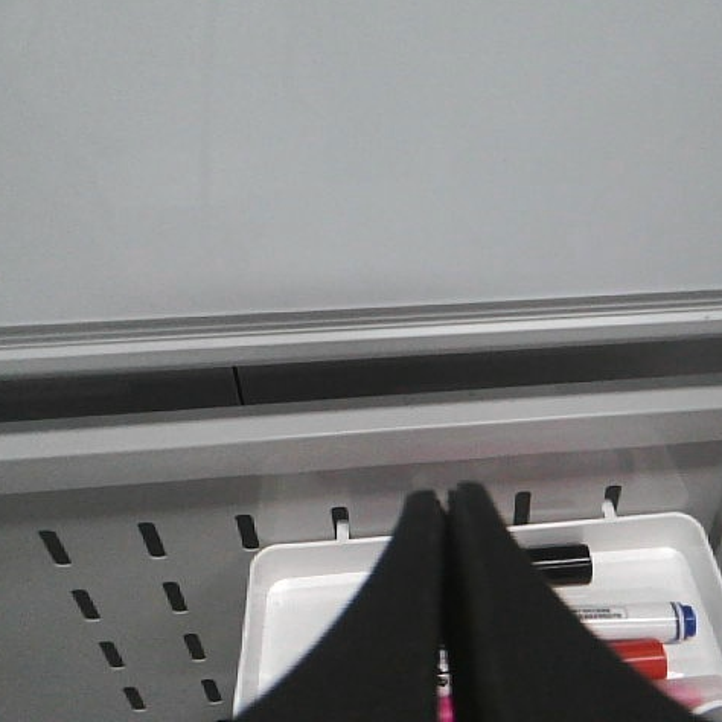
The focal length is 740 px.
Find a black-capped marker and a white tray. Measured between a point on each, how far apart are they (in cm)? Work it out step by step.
Black-capped marker: pixel (565, 564), depth ≈ 34.9 cm
White tray: pixel (285, 576), depth ≈ 35.8 cm
Offset in the image plane ≈ 13.3 cm
Depth offset = 35.8 - 34.9 = 0.9 cm
Total distance = √(offset in the image plane² + depth offset²) = √(13.3² + 0.9²) = 13.3 cm
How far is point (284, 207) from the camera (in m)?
0.256
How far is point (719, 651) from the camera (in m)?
0.340
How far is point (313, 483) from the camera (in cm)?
31.9
